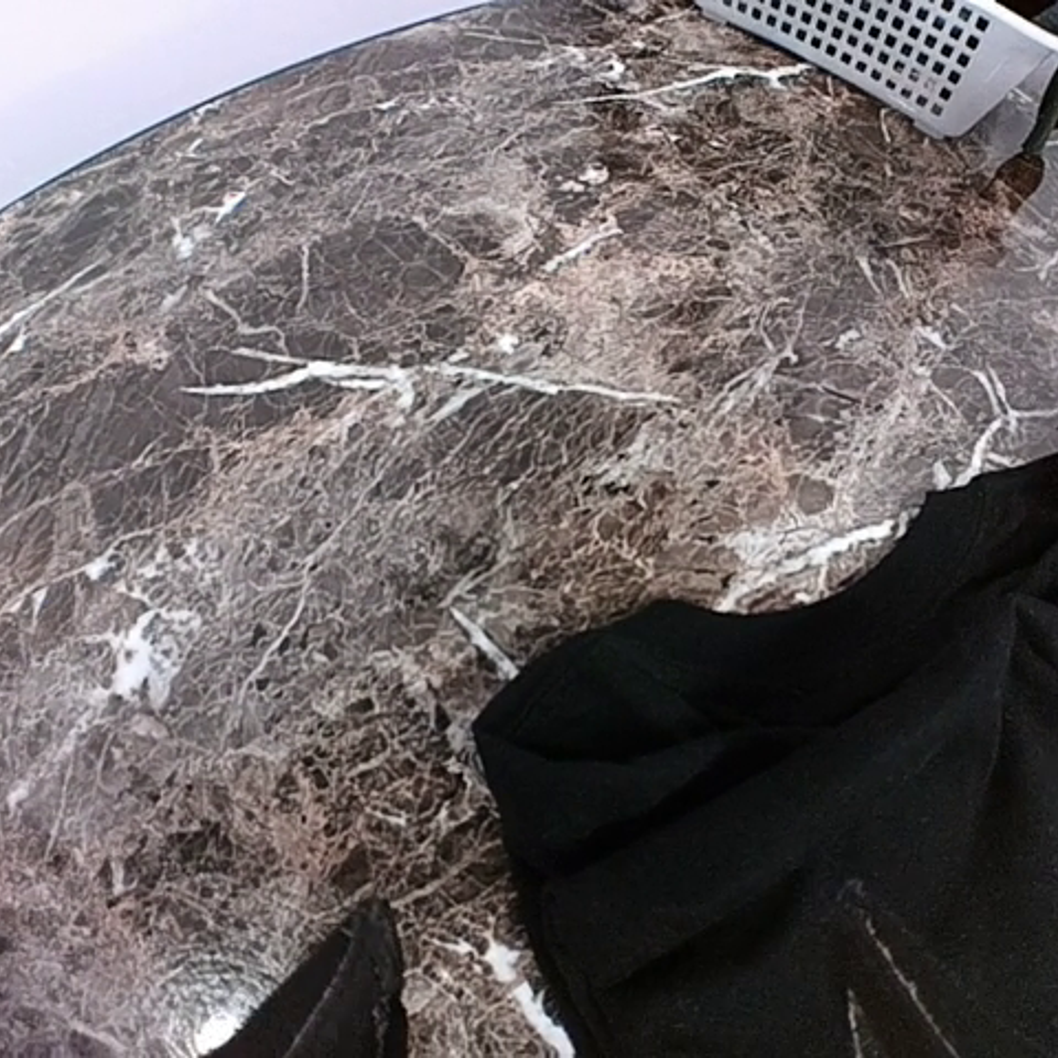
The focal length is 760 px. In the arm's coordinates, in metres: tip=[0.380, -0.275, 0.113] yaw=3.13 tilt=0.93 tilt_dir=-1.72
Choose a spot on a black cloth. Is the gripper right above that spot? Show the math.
Black cloth: pixel (948, 810)
Going straight down, the gripper lands at: (554, 922)
Gap right in the image ≈ 0.103 m
Gap up in the image ≈ 0.022 m
Image right, in the arm's axes = (cos(yaw), sin(yaw)) = (cos(3.13), sin(3.13)) = (-1.000, 0.012)
Image up, in the arm's axes = (-sin(yaw), cos(yaw)) = (-0.012, -1.000)
Move = gap right · image right + gap up · image up = 0.103 · (-1.000, 0.012) + 0.022 · (-0.012, -1.000) = (-0.103, -0.021) m
New position = tip + move = (0.380, -0.275) + (-0.103, -0.021) = (0.277, -0.296) m
Distance to move = √((-0.103)² + (-0.021)²) = 0.105 m
Lined up (within 0.02 m)? 0.105 ≥ 0.02, so no
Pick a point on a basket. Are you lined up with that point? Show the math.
Basket: pixel (942, 60)
Going straight down, the gripper lands at: (554, 922)
Gap right in the image ≈ 0.199 m
Gap up in the image ≈ 0.390 m
Image right, in the arm's axes = (cos(yaw), sin(yaw)) = (cos(3.13), sin(3.13)) = (-1.000, 0.012)
Image up, in the arm's axes = (-sin(yaw), cos(yaw)) = (-0.012, -1.000)
Move = gap right · image right + gap up · image up = 0.199 · (-1.000, 0.012) + 0.390 · (-0.012, -1.000) = (-0.204, -0.388) m
New position = tip + move = (0.380, -0.275) + (-0.204, -0.388) = (0.176, -0.663) m
Distance to move = √((-0.204)² + (-0.388)²) = 0.438 m
Lined up (within 0.02 m)? 0.438 ≥ 0.02, so no
